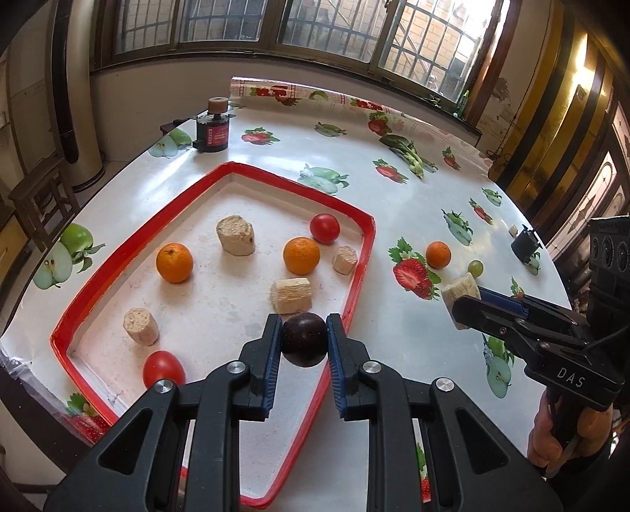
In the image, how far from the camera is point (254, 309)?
201mm

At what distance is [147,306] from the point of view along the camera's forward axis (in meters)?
0.18

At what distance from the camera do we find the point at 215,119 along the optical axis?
1.090 ft

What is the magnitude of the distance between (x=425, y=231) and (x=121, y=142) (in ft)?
6.91

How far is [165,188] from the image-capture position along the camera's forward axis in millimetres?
283

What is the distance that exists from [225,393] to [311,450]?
12.7cm

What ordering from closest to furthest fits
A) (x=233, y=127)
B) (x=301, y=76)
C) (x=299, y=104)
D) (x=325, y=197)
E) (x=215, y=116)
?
1. (x=325, y=197)
2. (x=215, y=116)
3. (x=233, y=127)
4. (x=299, y=104)
5. (x=301, y=76)

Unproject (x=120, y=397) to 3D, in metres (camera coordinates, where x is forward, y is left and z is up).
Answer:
(0.121, 0.138, -0.105)

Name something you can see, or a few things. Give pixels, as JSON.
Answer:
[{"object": "red tray", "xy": [356, 252]}]

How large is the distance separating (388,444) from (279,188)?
292mm

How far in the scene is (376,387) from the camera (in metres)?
0.07

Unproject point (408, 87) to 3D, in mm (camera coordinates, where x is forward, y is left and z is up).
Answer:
(1070, -625, 1009)

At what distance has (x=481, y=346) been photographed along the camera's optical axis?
225 mm

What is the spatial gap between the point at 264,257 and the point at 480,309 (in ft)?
0.64

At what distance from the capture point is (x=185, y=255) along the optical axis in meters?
0.19

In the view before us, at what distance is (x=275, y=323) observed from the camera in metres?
0.11

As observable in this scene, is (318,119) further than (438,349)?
Yes

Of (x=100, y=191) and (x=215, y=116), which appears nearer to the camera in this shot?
(x=100, y=191)
